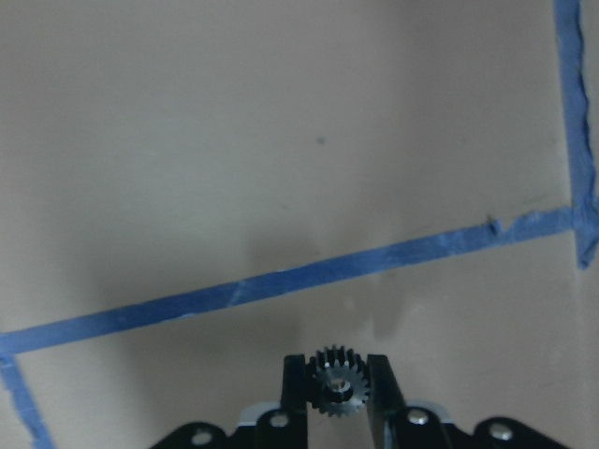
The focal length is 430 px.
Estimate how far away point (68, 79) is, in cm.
15.3
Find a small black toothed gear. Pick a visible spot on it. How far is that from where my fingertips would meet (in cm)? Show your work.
Where the fingertips would meet: pixel (335, 381), depth ≈ 16.0 cm
Small black toothed gear: pixel (335, 369), depth ≈ 14.4 cm
Forward = object depth - fingertip depth = 14.4 - 16.0 = -1.6 cm
Right of the fingertips ≈ -0.1 cm
Down from the fingertips ≈ -1.0 cm
Distance = sqrt(forward^2 + right^2 + down^2) = sqrt((-1.6)^2 + (-0.1)^2 + (-1.0)^2) = 1.9 cm
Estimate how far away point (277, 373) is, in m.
0.183
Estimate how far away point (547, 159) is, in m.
0.162
